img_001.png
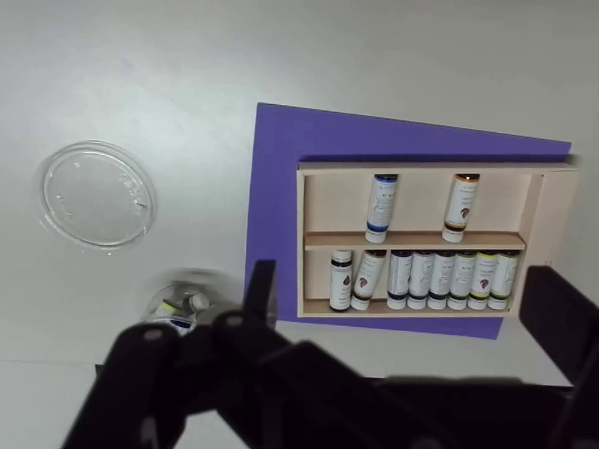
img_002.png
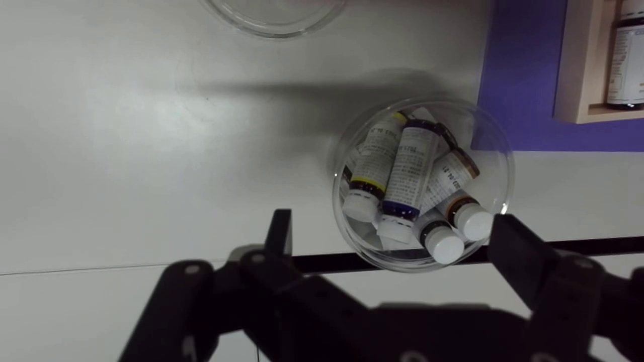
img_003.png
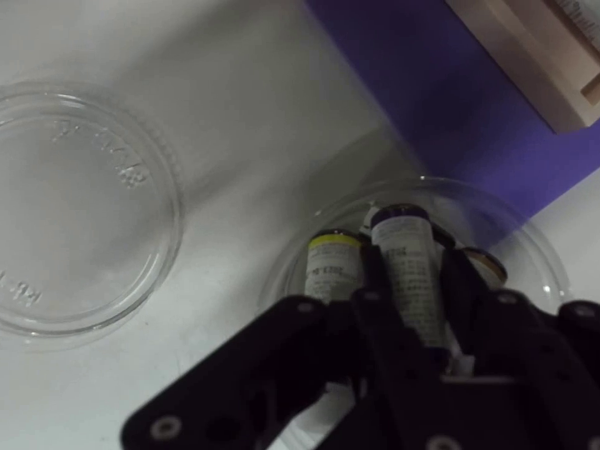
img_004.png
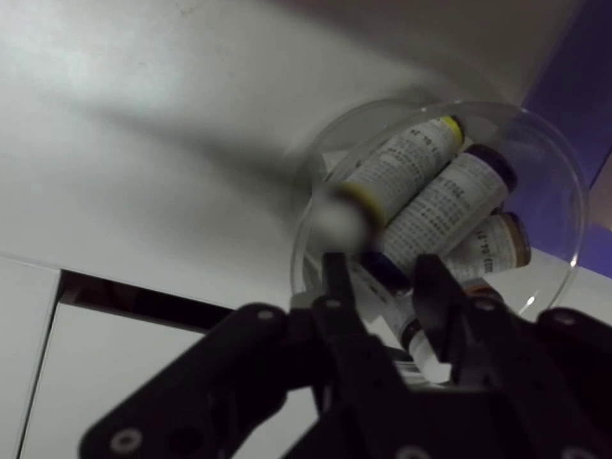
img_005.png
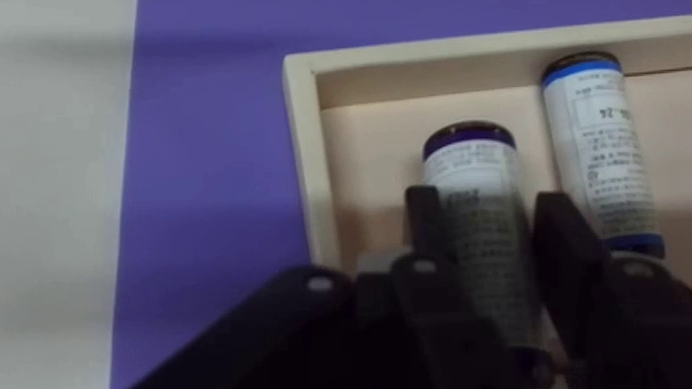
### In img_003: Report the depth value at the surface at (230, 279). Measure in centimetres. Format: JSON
{"answer_cm": 22.9}

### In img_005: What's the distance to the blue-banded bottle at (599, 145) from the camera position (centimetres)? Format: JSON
{"answer_cm": 20.1}

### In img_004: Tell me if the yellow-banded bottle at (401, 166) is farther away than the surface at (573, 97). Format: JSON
{"answer": false}

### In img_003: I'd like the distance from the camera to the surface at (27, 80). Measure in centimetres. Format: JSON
{"answer_cm": 22.2}

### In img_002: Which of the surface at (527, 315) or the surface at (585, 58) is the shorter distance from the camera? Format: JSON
{"answer": "surface at (585, 58)"}

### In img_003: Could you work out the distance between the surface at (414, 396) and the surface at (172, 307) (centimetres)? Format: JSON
{"answer_cm": 17.1}

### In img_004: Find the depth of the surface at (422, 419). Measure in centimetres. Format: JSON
{"answer_cm": 7.7}

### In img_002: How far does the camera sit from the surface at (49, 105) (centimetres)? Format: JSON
{"answer_cm": 25.6}

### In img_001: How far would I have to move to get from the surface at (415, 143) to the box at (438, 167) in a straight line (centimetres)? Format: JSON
{"answer_cm": 3.4}

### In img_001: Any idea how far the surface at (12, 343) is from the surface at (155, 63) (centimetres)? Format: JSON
{"answer_cm": 39.4}

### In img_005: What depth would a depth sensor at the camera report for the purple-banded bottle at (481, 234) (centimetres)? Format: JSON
{"answer_cm": 17.1}

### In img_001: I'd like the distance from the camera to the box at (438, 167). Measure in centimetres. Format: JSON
{"answer_cm": 46.4}

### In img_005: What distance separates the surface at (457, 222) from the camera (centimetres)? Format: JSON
{"answer_cm": 17.5}

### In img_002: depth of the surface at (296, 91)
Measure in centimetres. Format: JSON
{"answer_cm": 27.3}

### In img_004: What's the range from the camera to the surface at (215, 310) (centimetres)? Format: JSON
{"answer_cm": 25.5}

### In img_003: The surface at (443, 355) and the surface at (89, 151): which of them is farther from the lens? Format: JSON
{"answer": "surface at (89, 151)"}

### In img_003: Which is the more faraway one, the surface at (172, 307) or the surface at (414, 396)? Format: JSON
{"answer": "surface at (172, 307)"}

